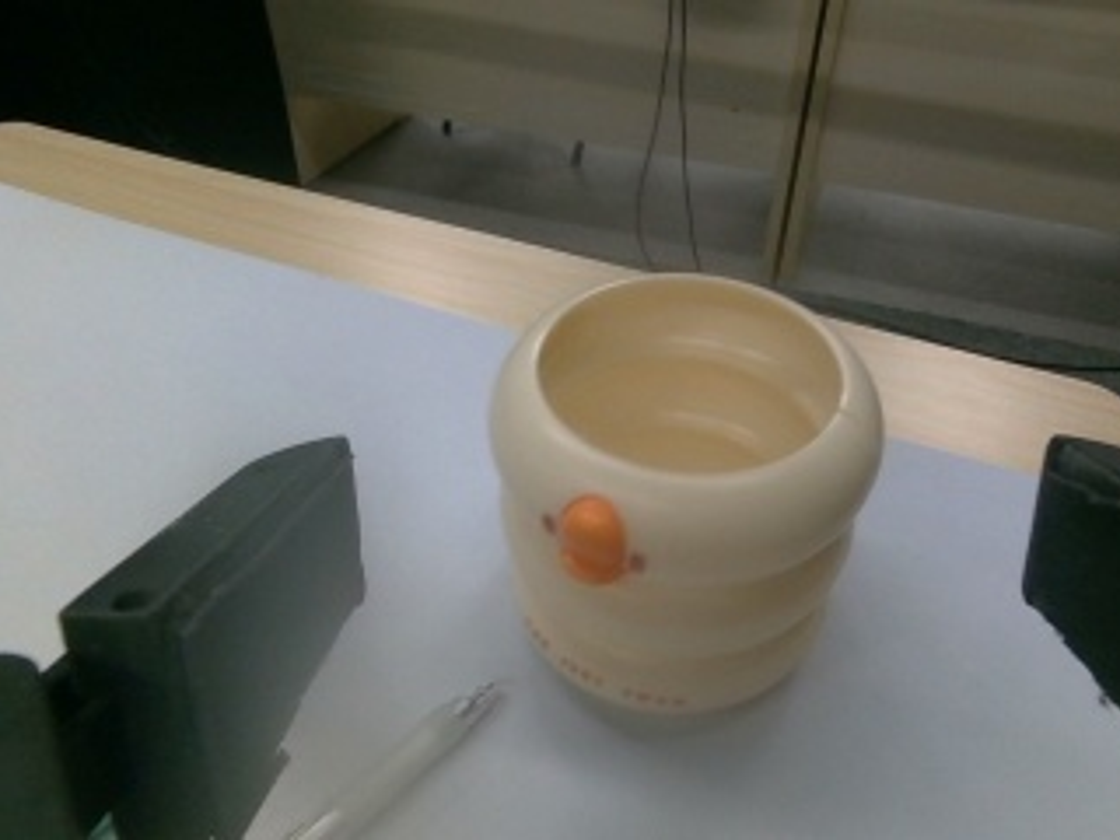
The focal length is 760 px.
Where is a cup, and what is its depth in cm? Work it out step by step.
Location: (691, 421)
Edges: (686, 274), (686, 712)
Span in the image = 712 - 274 = 438 px
Physical span ≈ 12.5 cm
Depth = focal length · physical span / span in the image = 760 · 12.5 / 438 = 21.7 cm
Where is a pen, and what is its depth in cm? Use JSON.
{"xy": [449, 722], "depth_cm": 21.9}
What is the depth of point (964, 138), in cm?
126.3
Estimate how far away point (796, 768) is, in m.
0.215
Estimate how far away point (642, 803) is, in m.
0.208
